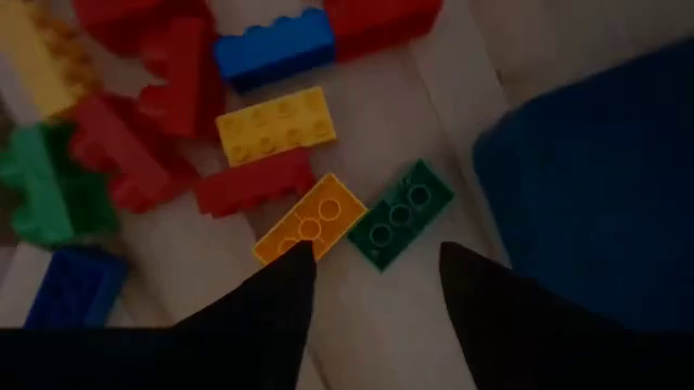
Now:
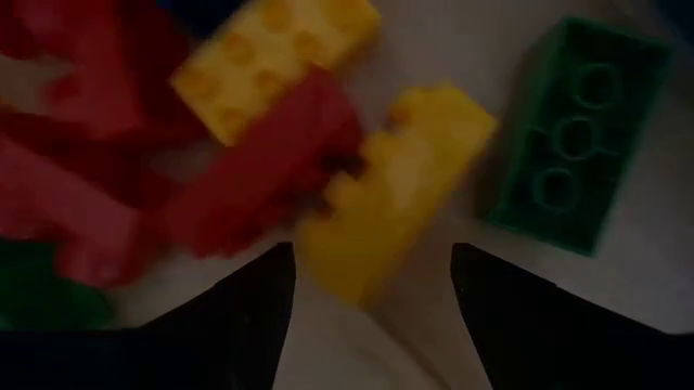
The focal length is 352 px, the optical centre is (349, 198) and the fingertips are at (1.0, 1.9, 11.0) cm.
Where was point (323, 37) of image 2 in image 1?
[305, 134]
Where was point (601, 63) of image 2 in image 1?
[426, 186]
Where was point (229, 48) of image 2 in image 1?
[255, 116]
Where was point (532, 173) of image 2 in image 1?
[374, 223]
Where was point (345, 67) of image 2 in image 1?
[313, 147]
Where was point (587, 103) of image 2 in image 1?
[411, 201]
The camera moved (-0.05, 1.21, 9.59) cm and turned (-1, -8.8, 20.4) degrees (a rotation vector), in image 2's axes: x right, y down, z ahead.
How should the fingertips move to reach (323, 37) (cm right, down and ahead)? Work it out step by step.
Match in image 1: (305, 134)
Lens distortion: small
Corrected for the turn = (305, 134) rotated by (1, 8.8, -20.4) degrees = (338, 138)
Disparity in y = 138 - 37 = 101 px
Pixels from centre = 138 - 198 = -60 px
Depth = (focal length * move down - pixels from centre * move ahead) / disparity = (352 * 1.21 - (-60) * 9.59) / 101 = (425.92 - (-575.4)) / 101 = 1001.32 / 101 = 9.9 cm
Right of the camera = (x - centre x) * depth / focal length = (323 - 349) * 9.9 / 352 = -0.7 cm
Down from the camera = (y - centre y) * depth / focal length = (37 - 198) * 9.9 / 352 = -4.5 cm
Offset = (right, down, depth) - fingertips = (-0.7, -4.5, 9.9) - (1.0, 1.9, 11.0) = (-1.7, -6.4, -1.1) cm
Would the fingertips close on that exact spot? no
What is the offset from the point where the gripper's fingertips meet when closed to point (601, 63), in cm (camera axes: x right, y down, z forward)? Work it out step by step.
Match in image 1: (426, 186)
Lens distortion: small
Corrected for the turn = (426, 186) rotated by (1, 8.8, -20.4) degrees = (473, 142)
Disparity in x = 473 - 601 = -128 px
Pixels from centre = 473 - 349 = 124 px
Depth = (focal length * move right - pixels from centre * move ahead) / disparity = (352 * (-0.05) - 124 * 9.59) / (-128) = (-17.6 - 1189.16) / (-128) = -1206.76 / (-128) = 9.4 cm
Right of the camera ~ 6.9 cm
Down from the camera ~ -3.7 cm
Offset = (right, down, depth) - fingertips = (6.9, -3.7, 9.4) - (1.0, 1.9, 11.0) = (5.9, -5.6, -1.6) cm
Would the fingertips close on that exact spot? no
